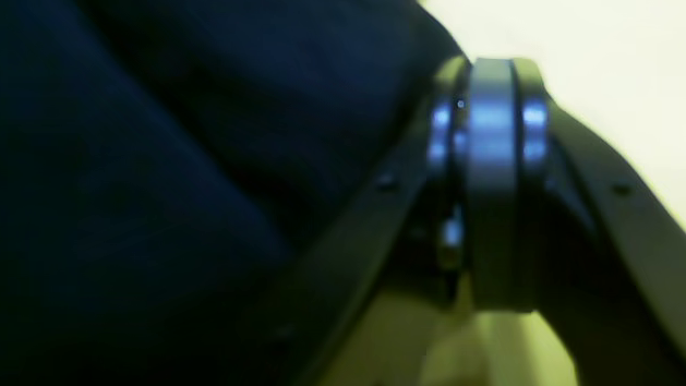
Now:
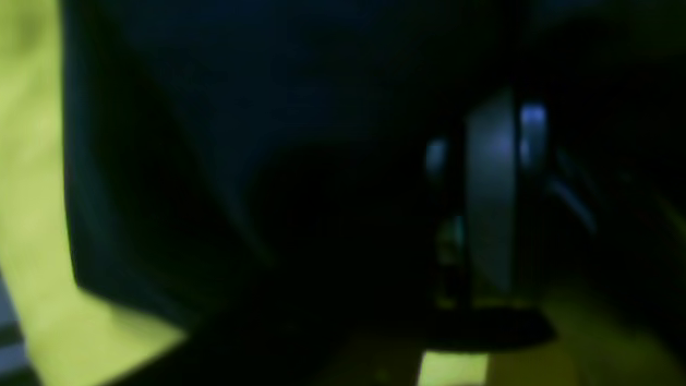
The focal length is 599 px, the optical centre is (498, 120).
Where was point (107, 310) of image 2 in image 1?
out of view
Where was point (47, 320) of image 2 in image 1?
out of view
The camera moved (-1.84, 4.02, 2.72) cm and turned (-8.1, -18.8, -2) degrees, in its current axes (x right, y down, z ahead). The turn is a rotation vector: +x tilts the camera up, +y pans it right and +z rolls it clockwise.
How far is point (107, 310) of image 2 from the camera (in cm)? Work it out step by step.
In image 1: out of view, so can't triangulate
Estimated depth ≈ 18.5 cm
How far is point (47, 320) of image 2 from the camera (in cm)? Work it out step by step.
In image 1: out of view, so can't triangulate
Estimated depth ≈ 19.8 cm
